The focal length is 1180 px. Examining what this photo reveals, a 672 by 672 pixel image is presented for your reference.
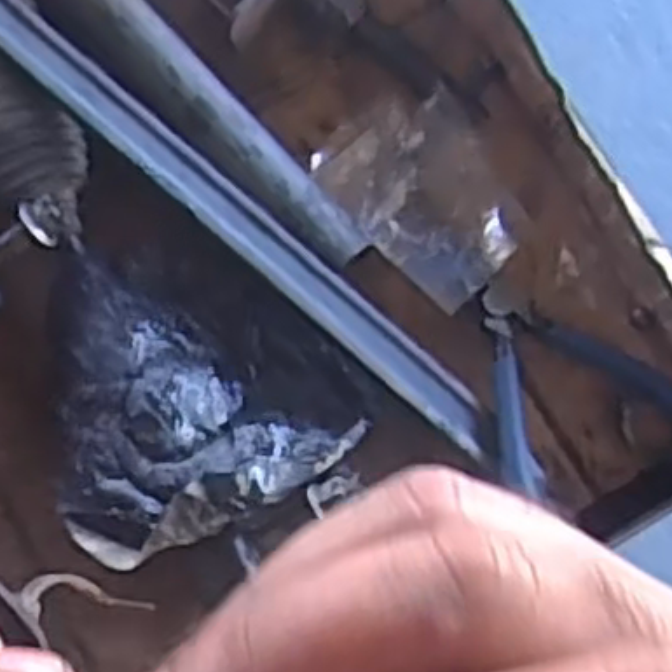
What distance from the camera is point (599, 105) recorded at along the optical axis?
4.662 feet

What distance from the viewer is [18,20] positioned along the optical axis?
535 mm

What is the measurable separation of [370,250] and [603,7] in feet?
3.33

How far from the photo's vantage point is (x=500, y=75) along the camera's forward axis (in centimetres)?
58.9

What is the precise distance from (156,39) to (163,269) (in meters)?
0.11

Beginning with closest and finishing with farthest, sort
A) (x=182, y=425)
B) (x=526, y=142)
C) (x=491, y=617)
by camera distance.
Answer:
1. (x=491, y=617)
2. (x=182, y=425)
3. (x=526, y=142)

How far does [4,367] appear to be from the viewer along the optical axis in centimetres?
55.7

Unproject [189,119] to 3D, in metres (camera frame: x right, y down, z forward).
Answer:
(-0.069, -0.101, 0.550)

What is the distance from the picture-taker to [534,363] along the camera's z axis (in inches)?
22.04

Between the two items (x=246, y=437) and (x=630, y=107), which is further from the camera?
(x=630, y=107)

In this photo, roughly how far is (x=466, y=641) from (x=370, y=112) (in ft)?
1.54

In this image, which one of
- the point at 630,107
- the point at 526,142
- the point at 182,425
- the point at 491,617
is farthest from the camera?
the point at 630,107

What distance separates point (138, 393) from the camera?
0.52m

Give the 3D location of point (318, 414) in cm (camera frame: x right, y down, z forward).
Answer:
(-0.9, 3.8, 56.3)

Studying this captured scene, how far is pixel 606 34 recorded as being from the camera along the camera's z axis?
145.8cm

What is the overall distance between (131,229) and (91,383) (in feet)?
0.28

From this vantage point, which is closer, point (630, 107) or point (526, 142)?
point (526, 142)

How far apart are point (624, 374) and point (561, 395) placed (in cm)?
3.1

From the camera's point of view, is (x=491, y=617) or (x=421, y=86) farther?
(x=421, y=86)

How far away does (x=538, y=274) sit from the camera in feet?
1.90

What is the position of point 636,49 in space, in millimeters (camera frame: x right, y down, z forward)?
(363, -347, 1453)

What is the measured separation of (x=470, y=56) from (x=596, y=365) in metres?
0.17

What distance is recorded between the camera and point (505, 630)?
139mm
